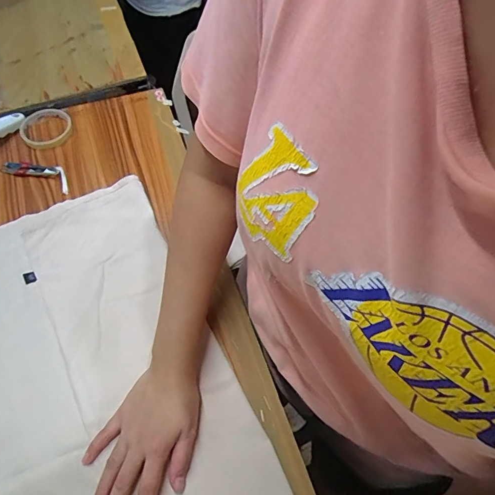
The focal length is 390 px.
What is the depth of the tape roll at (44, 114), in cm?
67.2
